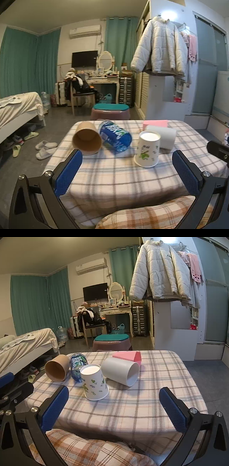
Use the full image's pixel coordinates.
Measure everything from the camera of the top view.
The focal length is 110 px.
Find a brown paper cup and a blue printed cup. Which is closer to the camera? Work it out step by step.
Brown paper cup: at (87, 138), depth ≈ 36.2 cm
Blue printed cup: at (116, 137), depth ≈ 30.5 cm
Depths: 30.5 < 36.2
Closer: blue printed cup
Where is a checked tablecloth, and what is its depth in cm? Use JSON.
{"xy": [116, 174], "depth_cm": 24.7}
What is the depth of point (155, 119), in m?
1.464
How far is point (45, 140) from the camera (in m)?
1.131
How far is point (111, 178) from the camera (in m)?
0.231
